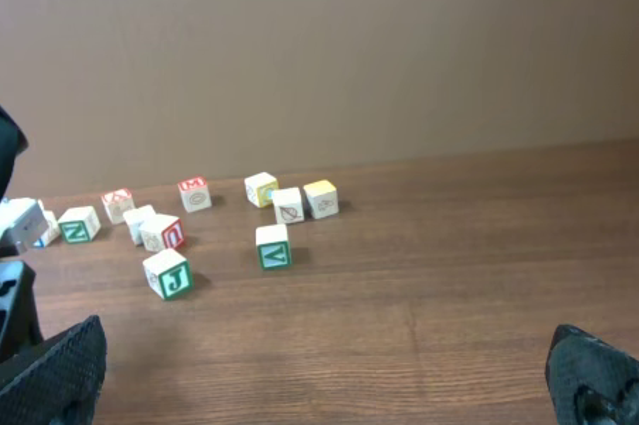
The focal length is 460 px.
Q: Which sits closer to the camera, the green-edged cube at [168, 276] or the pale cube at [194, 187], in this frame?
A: The green-edged cube.
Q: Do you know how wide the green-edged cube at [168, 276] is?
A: Approximately 1.4 inches.
